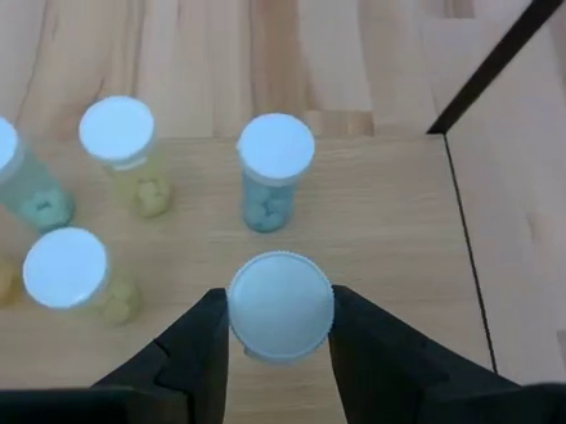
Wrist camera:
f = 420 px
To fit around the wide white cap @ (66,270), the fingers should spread three centimetres.
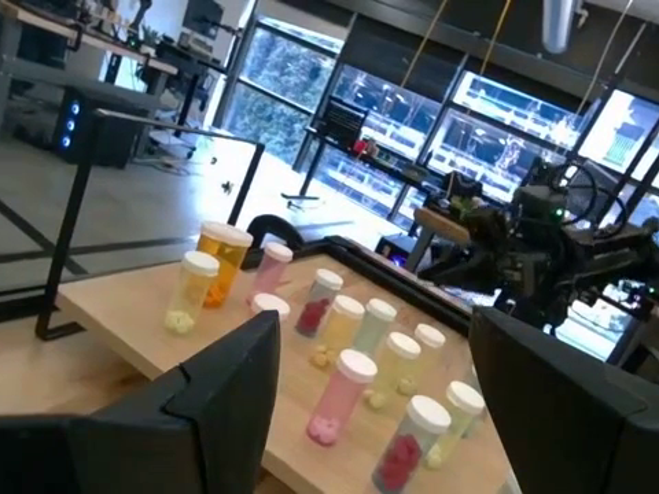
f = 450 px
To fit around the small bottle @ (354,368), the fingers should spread two centimetres.
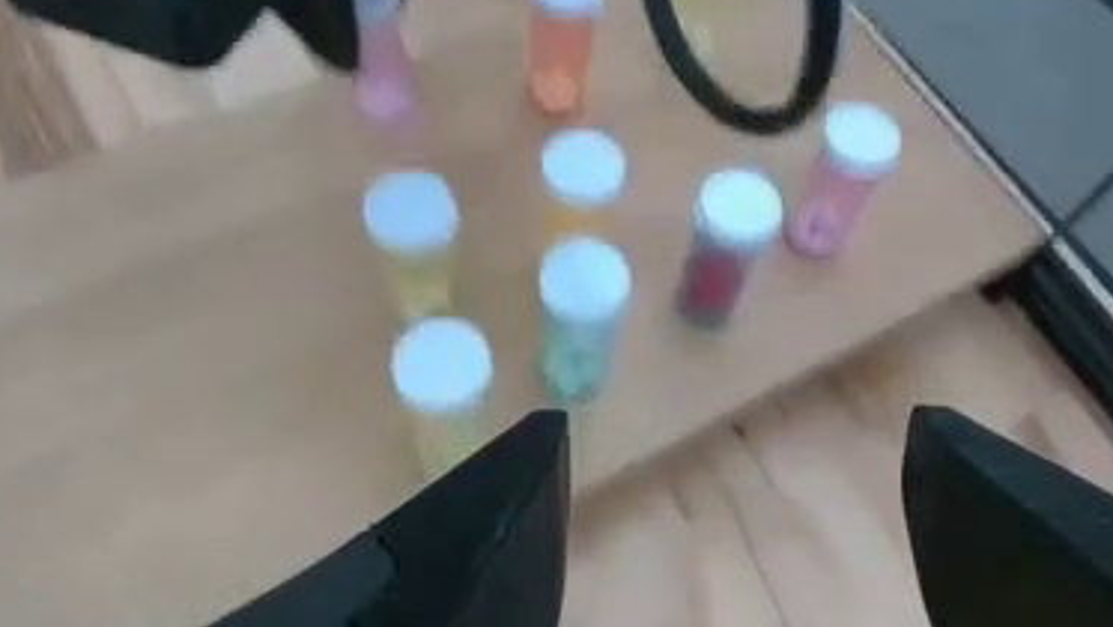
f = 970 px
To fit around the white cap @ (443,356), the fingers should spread three centimetres.
